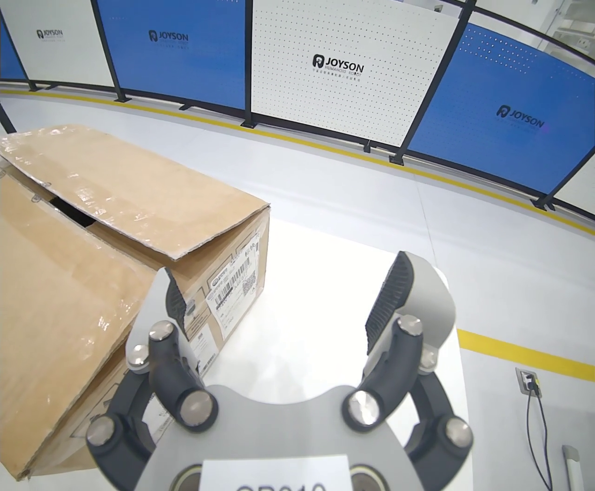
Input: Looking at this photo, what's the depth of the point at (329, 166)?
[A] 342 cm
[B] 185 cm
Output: B
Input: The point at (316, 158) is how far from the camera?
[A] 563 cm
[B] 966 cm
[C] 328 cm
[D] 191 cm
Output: D
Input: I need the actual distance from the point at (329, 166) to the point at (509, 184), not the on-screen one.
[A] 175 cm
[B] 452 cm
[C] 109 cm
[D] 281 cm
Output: A
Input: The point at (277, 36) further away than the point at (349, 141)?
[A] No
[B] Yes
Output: A
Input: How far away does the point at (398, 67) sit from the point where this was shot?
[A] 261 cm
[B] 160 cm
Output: B
